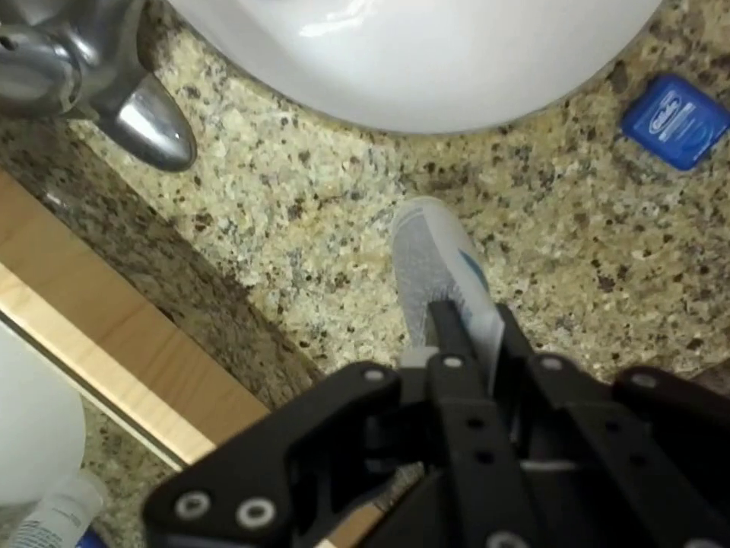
Locate a tube and estimate the distance from the camera (m). Return JSON.
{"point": [432, 243], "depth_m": 0.190}
